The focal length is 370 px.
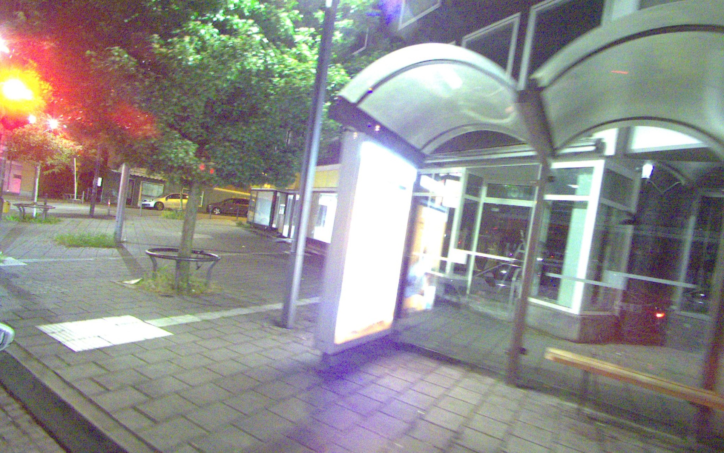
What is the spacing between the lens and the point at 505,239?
14.5 m

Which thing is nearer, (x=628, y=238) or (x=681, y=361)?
(x=681, y=361)

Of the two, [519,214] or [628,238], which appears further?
[519,214]

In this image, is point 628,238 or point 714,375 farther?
point 628,238

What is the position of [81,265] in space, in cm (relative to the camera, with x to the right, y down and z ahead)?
(-569, 55, 751)

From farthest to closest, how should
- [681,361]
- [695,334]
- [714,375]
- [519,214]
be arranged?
[519,214]
[695,334]
[681,361]
[714,375]

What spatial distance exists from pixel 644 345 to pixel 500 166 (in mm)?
4113

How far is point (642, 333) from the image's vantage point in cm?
660

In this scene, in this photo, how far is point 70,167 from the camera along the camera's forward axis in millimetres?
26384

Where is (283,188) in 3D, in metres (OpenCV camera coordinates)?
(-1.48, -0.84, 6.85)

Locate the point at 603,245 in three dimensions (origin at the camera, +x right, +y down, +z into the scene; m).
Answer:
(4.62, 0.16, 7.15)

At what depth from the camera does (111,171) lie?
104 feet

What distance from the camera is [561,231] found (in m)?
3.57

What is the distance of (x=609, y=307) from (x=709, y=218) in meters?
3.32

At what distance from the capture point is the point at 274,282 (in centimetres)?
811

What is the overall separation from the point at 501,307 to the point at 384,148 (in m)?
5.49

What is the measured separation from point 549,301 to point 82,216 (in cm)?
2003

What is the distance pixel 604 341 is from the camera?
6.60 m

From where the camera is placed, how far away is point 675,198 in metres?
6.79

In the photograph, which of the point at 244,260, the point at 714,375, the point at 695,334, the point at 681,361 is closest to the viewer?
the point at 714,375

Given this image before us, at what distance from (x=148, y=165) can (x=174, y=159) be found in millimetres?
770

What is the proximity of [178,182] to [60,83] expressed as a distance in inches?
75.8

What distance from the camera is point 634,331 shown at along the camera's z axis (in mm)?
6622
